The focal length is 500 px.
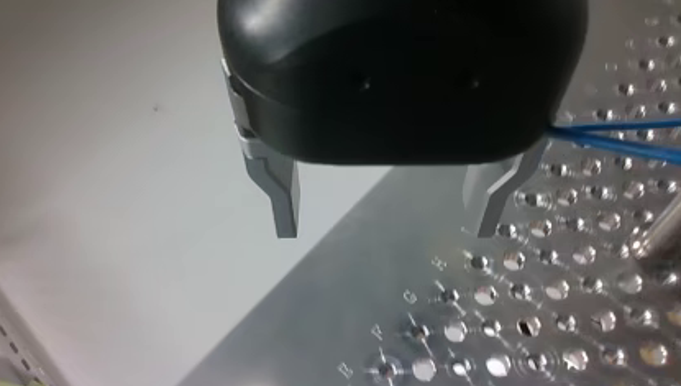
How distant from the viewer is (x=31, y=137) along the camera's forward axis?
4.124 ft

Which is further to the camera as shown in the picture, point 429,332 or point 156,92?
point 156,92

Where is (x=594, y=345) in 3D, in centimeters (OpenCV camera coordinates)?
(9.7, 5.8, 18.8)

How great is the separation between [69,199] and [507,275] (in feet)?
3.77

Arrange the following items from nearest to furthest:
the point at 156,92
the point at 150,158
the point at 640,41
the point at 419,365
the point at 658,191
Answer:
the point at 419,365, the point at 658,191, the point at 640,41, the point at 150,158, the point at 156,92

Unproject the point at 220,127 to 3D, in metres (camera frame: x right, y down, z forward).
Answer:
(-0.282, -0.154, 1.184)

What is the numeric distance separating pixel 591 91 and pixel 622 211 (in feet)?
0.22

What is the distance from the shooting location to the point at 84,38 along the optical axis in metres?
1.44

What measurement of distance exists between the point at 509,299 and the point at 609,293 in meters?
0.04

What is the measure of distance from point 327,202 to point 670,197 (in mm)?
832

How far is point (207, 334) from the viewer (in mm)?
927

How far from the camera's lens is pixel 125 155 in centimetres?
118.2

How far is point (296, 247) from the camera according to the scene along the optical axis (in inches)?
39.06

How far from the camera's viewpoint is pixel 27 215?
44.40 inches

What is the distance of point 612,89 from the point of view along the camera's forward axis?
0.25 meters

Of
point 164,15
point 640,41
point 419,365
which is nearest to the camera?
point 419,365

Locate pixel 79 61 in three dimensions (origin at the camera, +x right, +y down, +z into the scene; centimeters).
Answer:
(-71.1, -35.7, 138.3)

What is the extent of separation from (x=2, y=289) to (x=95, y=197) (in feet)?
0.85

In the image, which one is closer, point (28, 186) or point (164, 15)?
point (28, 186)

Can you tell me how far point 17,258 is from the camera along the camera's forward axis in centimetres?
107.1

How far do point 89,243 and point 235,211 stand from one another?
0.32m

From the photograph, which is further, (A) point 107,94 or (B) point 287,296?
(A) point 107,94

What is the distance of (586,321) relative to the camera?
0.19 m
